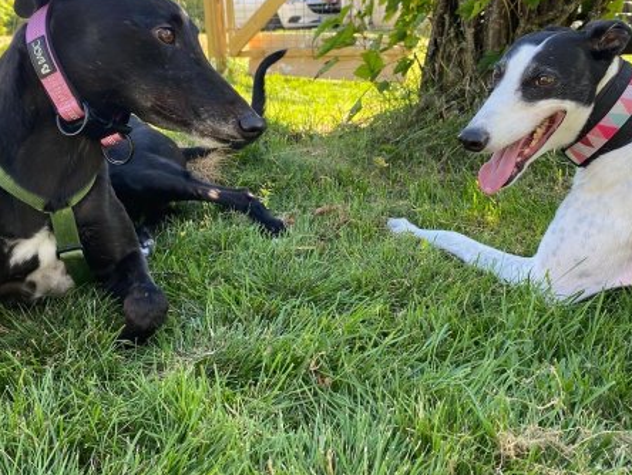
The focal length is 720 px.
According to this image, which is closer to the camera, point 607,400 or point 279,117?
point 607,400

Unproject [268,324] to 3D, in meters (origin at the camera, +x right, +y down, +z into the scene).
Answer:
(-0.15, 0.27, 2.32)

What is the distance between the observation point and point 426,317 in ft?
7.58

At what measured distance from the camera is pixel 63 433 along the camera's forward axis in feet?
5.71

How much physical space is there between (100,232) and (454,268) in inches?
49.8

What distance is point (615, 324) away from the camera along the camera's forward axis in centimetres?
227

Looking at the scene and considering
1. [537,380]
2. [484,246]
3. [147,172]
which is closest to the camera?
[537,380]

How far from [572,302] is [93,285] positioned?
166 centimetres

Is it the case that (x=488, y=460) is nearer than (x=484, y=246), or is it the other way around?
(x=488, y=460)

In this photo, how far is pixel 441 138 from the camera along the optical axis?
4256 millimetres

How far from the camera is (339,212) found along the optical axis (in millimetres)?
3412

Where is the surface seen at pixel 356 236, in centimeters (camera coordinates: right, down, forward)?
(17, 0, 309)

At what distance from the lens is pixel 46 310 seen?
2417 mm

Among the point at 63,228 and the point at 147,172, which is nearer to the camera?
the point at 63,228

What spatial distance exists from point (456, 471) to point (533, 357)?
0.60 metres

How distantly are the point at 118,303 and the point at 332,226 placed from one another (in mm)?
1115

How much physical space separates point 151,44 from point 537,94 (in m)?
1.26

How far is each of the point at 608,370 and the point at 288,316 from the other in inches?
39.1

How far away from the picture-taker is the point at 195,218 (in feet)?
11.4

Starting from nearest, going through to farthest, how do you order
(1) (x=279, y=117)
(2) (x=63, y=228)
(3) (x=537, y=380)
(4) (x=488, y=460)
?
(4) (x=488, y=460) < (3) (x=537, y=380) < (2) (x=63, y=228) < (1) (x=279, y=117)

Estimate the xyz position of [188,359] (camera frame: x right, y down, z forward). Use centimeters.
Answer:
(-36, 34, 209)

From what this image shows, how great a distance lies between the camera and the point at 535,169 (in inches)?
155

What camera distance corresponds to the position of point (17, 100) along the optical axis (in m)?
2.22
